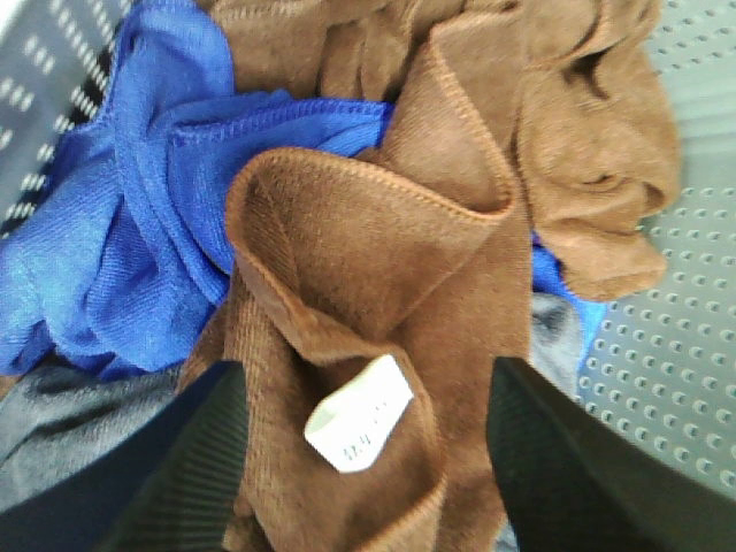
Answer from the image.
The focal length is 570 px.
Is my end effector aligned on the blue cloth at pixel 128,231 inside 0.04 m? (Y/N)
N
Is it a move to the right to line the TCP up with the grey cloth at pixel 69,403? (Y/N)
N
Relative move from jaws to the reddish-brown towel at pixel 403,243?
right: 0.014 m, up: 0.005 m, forward: 0.083 m
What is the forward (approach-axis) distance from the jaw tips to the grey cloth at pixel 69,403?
0.049 m
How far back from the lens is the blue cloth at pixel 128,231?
0.190 m
